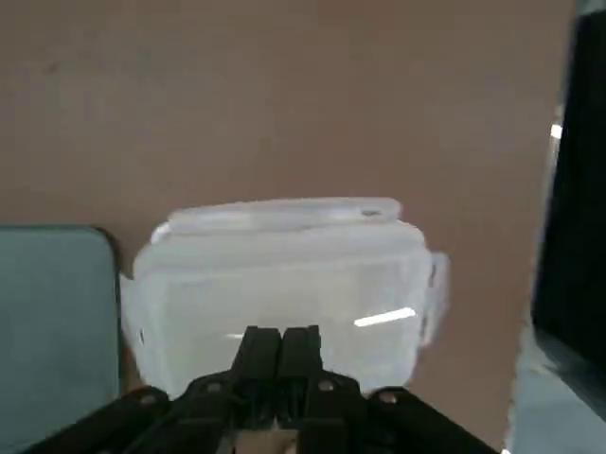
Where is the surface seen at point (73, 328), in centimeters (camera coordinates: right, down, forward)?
(-23.8, 10.0, 37.1)

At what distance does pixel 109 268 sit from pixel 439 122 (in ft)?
1.331

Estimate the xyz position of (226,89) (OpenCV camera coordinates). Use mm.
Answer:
(-82, -147, 378)

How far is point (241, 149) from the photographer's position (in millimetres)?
391

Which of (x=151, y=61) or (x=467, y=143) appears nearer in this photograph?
(x=151, y=61)

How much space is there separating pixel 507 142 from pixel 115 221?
1.558ft

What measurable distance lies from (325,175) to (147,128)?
19.3cm

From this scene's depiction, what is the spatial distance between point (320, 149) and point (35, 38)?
0.947ft

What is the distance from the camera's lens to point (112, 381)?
38.8 centimetres

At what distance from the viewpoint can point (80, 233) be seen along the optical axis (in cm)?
36.1

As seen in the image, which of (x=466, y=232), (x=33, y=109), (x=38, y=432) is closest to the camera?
(x=33, y=109)

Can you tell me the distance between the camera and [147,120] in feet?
1.198

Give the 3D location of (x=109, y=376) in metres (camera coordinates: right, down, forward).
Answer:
(-0.209, 0.156, 0.386)

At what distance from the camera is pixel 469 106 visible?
0.447 meters

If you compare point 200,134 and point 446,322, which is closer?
point 200,134

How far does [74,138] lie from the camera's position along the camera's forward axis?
352mm

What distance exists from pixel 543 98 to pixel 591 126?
0.712 feet

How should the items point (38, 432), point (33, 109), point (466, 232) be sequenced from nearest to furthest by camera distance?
point (33, 109) → point (38, 432) → point (466, 232)

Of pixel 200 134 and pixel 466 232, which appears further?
pixel 466 232

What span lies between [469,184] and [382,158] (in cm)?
12.5

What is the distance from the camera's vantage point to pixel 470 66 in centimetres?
43.9

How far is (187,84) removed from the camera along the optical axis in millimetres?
369

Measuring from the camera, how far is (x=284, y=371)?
0.365 ft
